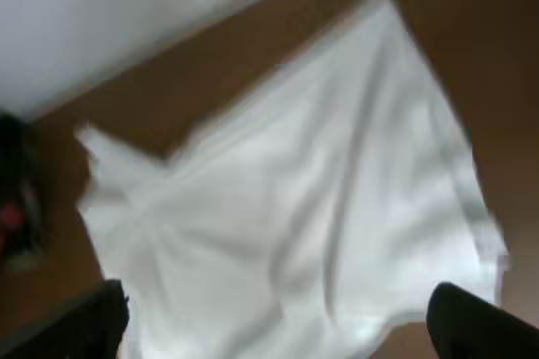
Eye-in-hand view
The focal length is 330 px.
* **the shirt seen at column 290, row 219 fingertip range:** 0.368 m
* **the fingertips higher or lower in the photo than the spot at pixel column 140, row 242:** lower
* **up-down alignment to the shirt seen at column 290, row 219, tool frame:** down by 0.174 m
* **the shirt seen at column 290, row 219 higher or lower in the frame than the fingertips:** higher
